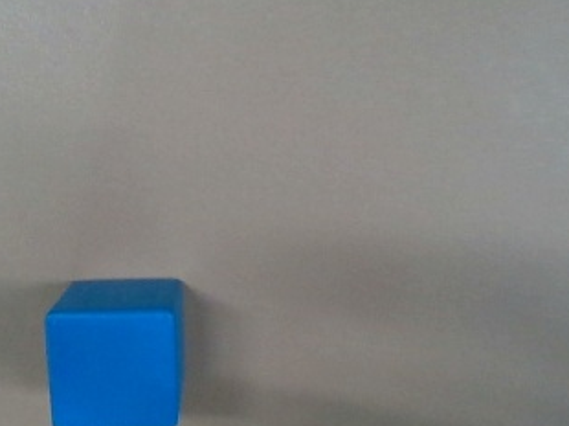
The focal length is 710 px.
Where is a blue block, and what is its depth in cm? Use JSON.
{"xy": [111, 331], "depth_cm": 26.6}
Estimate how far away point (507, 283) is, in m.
0.306
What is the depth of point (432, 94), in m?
0.291
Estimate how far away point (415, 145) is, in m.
0.295
